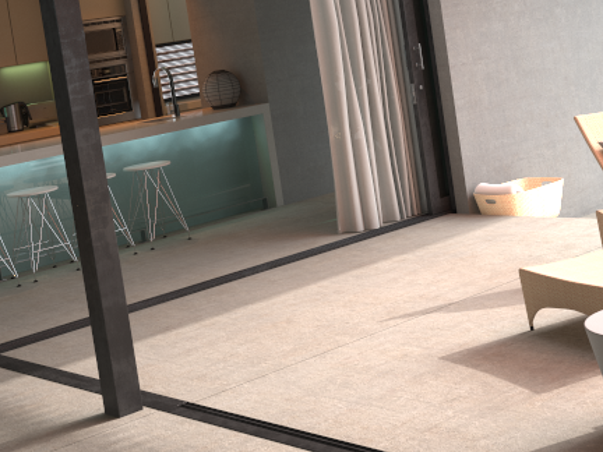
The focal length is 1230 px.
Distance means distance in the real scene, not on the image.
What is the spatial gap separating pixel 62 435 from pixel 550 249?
3.46 m

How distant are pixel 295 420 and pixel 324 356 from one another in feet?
2.92

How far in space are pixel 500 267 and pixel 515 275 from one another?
0.27m

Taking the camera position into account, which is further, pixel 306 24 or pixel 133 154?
pixel 306 24

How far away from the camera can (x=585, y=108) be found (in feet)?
32.6

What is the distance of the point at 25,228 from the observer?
352 inches

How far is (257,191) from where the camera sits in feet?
35.3

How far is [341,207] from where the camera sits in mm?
8939

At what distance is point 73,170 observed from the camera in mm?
5250

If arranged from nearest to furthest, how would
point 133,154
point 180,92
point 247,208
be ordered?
point 133,154
point 247,208
point 180,92

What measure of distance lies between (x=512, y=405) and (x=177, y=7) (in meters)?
8.60

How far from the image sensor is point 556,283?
5.57 m

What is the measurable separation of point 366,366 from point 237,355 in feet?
2.61

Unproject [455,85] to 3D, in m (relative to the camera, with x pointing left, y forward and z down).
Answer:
(-1.13, 8.96, -1.03)

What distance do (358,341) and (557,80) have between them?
435 cm

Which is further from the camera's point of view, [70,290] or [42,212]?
[42,212]

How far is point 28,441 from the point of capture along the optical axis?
5250mm

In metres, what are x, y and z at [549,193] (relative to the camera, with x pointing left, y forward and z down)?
(-1.80, 8.99, -0.24)

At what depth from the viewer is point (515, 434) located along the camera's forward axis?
4551mm

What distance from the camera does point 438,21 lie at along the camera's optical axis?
29.2 ft

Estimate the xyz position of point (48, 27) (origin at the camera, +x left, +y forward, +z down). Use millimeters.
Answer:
(1072, 5163, -841)

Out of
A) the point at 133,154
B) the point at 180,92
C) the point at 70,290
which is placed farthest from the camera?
the point at 180,92
